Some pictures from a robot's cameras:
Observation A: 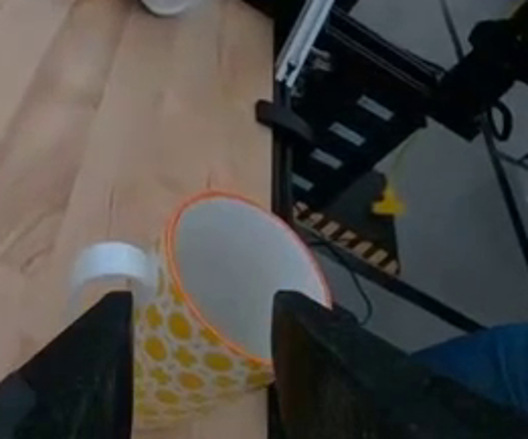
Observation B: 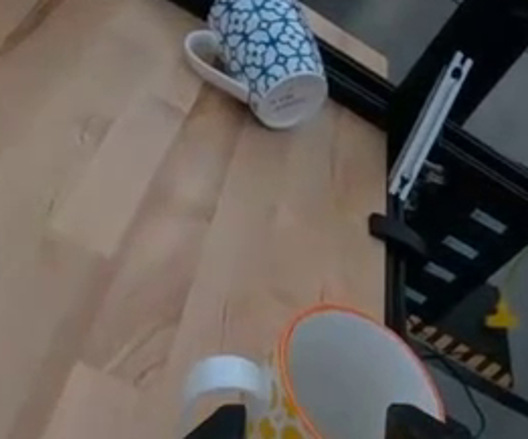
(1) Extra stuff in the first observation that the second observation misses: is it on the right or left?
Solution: Right.
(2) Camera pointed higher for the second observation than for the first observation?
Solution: Yes.
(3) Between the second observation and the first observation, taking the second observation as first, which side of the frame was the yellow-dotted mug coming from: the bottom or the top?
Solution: The bottom.
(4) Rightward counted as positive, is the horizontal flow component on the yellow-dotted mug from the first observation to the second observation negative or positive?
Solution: Positive.
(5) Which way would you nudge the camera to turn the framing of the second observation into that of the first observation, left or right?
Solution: Right.
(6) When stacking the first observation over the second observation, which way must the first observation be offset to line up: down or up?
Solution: Down.
